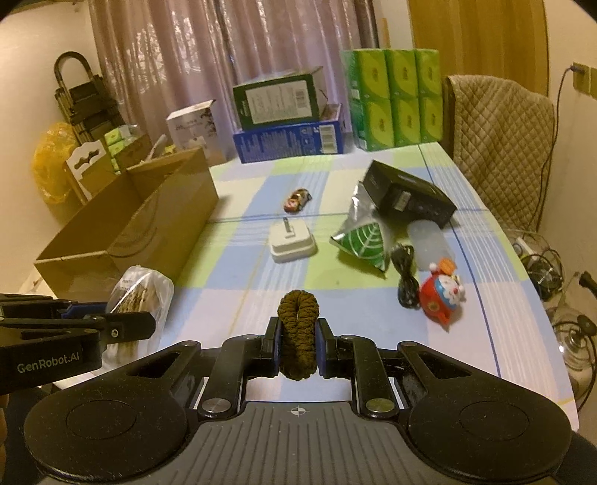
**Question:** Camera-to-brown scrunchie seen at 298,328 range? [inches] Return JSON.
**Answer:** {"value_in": 4.8}

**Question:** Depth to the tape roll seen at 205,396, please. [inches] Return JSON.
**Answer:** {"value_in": null}

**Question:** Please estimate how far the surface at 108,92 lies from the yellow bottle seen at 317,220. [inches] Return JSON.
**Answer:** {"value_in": null}

